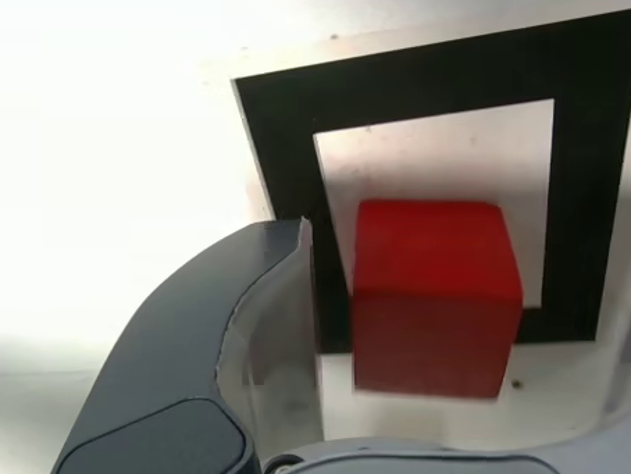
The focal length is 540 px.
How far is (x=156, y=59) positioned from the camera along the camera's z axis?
0.14m

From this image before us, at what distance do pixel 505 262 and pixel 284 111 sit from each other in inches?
2.72

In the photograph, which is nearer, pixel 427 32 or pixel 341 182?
pixel 427 32

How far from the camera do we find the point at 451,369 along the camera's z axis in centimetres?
13.9

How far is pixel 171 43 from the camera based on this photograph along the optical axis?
0.14 meters

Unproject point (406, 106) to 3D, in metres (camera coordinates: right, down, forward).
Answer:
(0.023, -0.033, 0.143)

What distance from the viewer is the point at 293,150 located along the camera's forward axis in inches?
6.07

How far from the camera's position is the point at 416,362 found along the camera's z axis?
14.0 cm

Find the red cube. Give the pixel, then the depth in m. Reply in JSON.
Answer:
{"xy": [432, 295], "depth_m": 0.127}

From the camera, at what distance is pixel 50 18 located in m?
0.14

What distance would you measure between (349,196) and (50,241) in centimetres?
10.5

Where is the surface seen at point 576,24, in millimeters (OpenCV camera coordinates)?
(59, -48, 127)

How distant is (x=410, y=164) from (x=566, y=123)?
0.132 feet

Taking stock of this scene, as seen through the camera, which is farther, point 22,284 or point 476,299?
point 22,284

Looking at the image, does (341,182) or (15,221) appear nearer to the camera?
(341,182)

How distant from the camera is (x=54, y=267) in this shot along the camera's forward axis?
19.2 cm

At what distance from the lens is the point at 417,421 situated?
22.0cm

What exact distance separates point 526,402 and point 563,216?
85 mm
